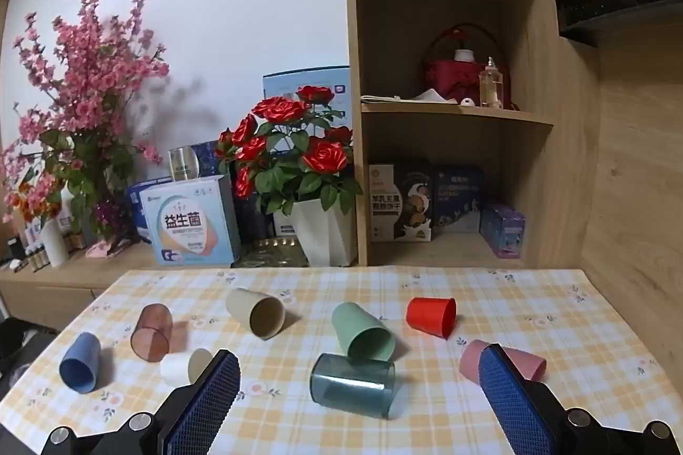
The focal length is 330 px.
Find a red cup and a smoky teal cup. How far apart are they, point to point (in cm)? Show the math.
Red cup: at (431, 316), depth: about 48.2 cm
Smoky teal cup: at (353, 384), depth: about 35.0 cm
Difference across the image: about 13.2 cm
Depth difference = 48.2 - 35.0 = 13.2 cm
Total distance = sqrt(difference across the image^2 + depth difference^2) = sqrt(13.2^2 + 13.2^2) = 18.7 cm
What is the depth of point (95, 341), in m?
0.432
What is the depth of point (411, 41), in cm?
75.8
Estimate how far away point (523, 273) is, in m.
0.675
